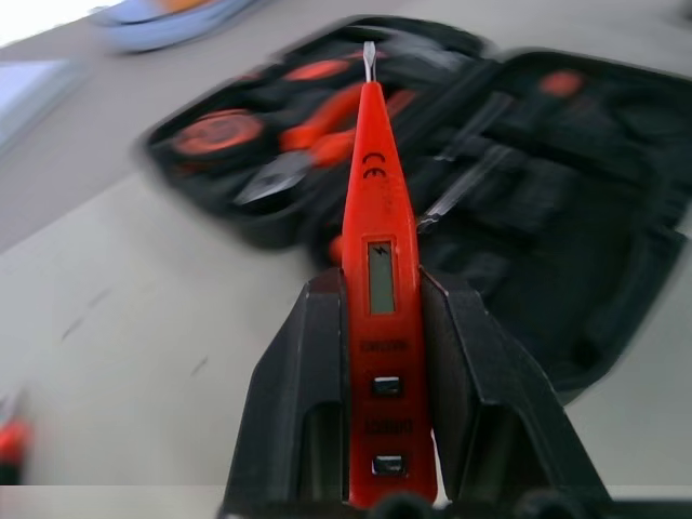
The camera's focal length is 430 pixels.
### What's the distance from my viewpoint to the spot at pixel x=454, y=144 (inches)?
approximately 9.4 inches

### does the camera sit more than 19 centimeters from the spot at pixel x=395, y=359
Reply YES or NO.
NO

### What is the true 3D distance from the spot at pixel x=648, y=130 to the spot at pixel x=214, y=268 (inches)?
approximately 9.9 inches

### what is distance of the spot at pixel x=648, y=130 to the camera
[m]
approximately 0.237 meters

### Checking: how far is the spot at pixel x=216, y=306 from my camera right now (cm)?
approximately 20.5 centimeters

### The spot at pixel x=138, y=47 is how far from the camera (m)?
approximately 0.408 meters

